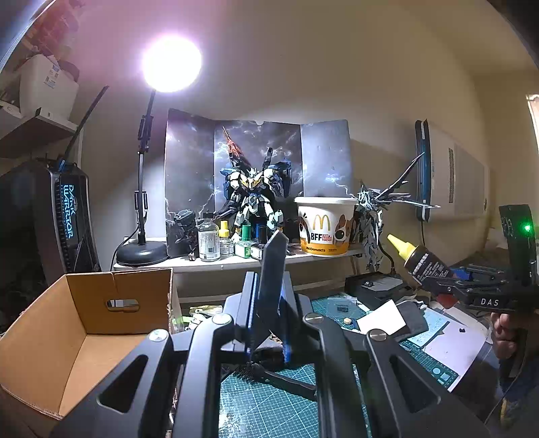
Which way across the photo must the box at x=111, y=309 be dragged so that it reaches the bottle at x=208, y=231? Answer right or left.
Right.
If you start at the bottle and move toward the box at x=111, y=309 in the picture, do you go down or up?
Down.
